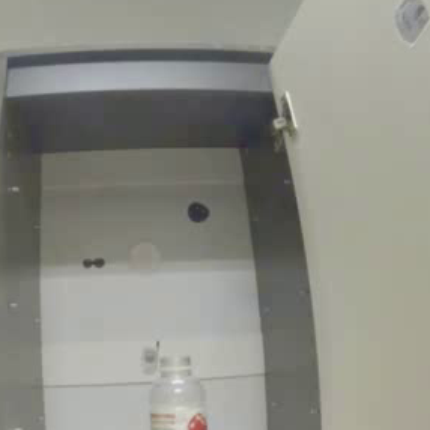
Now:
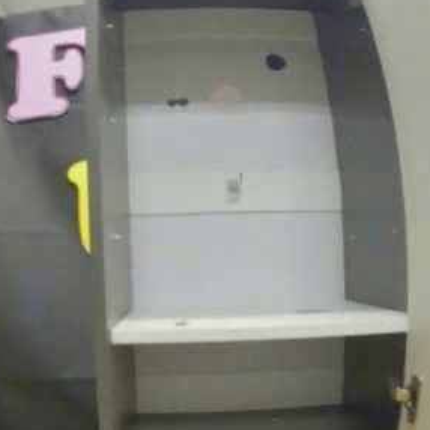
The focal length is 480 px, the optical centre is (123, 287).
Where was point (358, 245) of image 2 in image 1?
[280, 411]
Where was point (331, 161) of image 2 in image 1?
[254, 321]
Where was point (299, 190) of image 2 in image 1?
[219, 355]
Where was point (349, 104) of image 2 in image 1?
[275, 256]
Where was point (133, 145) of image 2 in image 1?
[46, 310]
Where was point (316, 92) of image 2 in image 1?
[240, 245]
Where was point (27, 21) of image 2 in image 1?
out of view
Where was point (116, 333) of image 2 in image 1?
out of view
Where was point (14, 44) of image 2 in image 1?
out of view
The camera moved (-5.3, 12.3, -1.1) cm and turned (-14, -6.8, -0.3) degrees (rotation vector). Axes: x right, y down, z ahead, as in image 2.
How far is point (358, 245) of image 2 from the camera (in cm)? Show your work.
Match in image 1: (280, 411)
Lens distortion: too large to triangulate
Estimated depth: about 69.5 cm
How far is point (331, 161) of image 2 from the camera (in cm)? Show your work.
Match in image 1: (254, 321)
Lens distortion: too large to triangulate
Estimated depth: about 76.9 cm
